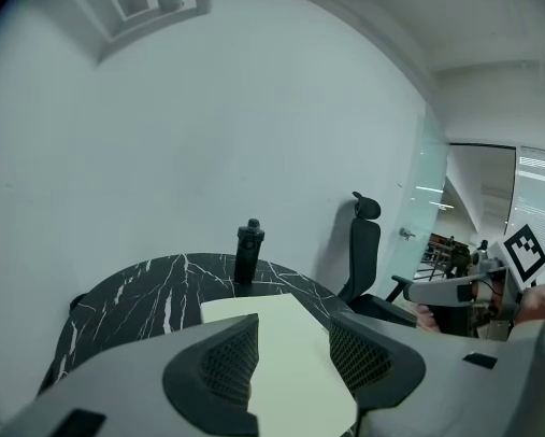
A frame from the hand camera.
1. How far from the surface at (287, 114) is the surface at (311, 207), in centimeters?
60.9 cm
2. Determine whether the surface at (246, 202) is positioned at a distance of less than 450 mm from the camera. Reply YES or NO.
NO
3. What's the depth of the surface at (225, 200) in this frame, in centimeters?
90.1 cm
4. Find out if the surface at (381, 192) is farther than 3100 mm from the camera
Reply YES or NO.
NO
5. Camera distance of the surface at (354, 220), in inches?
36.3 in
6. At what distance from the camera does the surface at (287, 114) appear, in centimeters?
92.7 cm
